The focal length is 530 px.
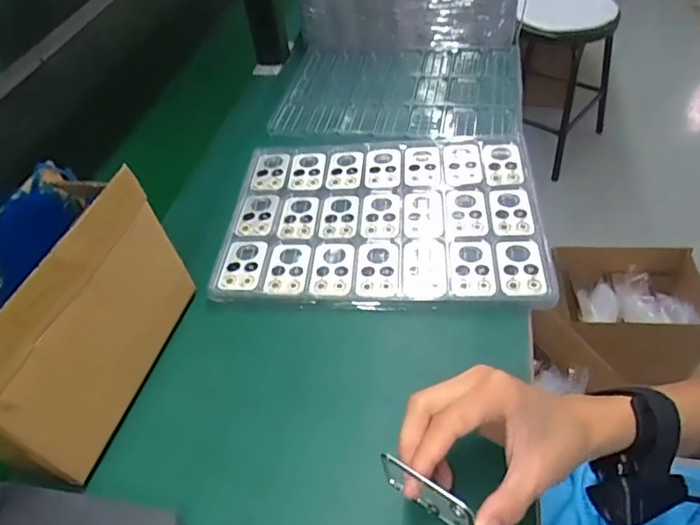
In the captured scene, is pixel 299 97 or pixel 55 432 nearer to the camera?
pixel 55 432

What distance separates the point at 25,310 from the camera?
323 millimetres

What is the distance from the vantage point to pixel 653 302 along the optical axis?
3.893ft

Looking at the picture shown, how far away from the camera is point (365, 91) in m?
0.726

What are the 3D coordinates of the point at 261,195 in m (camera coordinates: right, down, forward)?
(-0.098, -0.074, 0.584)

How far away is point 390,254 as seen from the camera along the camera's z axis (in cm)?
51.4

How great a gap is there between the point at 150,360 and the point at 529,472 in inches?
12.31

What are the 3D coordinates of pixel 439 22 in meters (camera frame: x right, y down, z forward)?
(0.131, -0.351, 0.771)

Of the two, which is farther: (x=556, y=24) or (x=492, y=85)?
(x=556, y=24)

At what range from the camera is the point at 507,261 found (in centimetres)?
49.2

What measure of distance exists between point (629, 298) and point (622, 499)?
979 millimetres

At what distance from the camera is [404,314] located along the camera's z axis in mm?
480

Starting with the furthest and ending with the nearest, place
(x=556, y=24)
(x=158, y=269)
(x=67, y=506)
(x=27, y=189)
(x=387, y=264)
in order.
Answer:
(x=556, y=24) > (x=387, y=264) > (x=158, y=269) > (x=27, y=189) > (x=67, y=506)

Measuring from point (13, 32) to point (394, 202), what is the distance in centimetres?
170.4

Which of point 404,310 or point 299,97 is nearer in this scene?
point 404,310

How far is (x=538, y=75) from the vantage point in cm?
177.9

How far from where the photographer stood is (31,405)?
33.3 centimetres

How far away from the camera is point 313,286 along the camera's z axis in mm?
493

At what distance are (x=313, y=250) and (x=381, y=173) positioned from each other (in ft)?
0.420

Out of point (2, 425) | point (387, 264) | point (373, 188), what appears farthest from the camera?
point (373, 188)

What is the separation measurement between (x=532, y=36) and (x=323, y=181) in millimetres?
1133

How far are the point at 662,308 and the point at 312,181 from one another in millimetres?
917

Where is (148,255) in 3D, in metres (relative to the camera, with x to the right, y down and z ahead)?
(-0.167, -0.005, 0.435)
